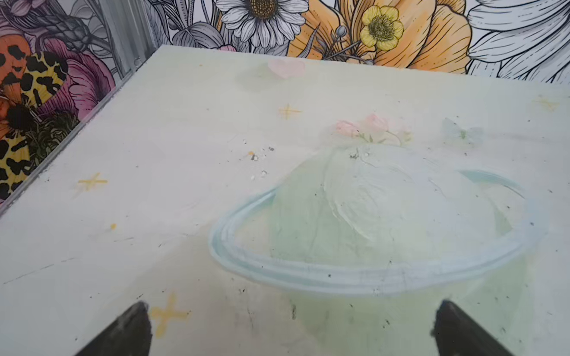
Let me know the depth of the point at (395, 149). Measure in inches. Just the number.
11.6

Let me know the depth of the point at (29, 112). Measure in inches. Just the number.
12.4

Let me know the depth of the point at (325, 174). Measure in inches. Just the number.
10.7

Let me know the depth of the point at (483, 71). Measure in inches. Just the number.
15.6

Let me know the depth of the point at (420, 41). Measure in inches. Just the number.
15.3

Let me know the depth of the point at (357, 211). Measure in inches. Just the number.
9.7

